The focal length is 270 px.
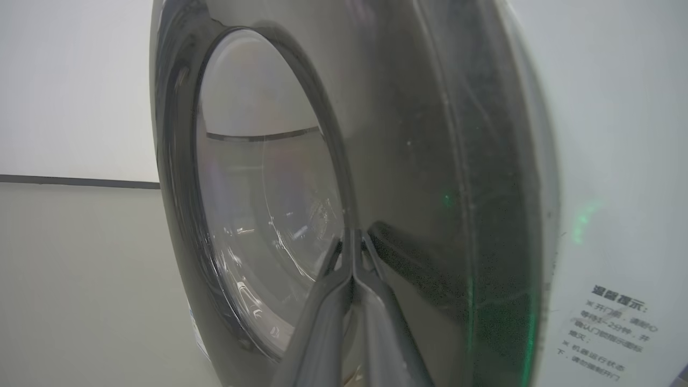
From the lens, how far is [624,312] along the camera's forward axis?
3.95 inches

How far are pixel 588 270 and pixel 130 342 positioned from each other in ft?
2.62

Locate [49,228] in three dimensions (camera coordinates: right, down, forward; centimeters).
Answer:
(-109.9, 12.7, 92.8)

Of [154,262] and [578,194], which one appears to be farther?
[154,262]

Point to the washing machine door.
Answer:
(419, 160)

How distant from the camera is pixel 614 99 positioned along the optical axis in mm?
93

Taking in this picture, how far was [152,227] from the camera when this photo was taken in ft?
3.37

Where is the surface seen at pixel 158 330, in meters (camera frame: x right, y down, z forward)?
(-0.437, 0.322, 0.607)

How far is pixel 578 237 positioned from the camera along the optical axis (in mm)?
107

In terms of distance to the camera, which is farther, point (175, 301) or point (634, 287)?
point (175, 301)

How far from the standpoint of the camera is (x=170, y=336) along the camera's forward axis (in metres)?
0.59

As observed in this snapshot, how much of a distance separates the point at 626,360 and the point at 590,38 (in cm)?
13.0

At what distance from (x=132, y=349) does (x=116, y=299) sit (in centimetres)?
19.6

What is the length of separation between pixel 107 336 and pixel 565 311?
830 millimetres

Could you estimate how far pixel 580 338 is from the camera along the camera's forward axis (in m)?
0.11

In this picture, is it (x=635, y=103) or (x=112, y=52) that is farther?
(x=112, y=52)

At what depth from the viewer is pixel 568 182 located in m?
0.11

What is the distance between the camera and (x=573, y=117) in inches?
3.99
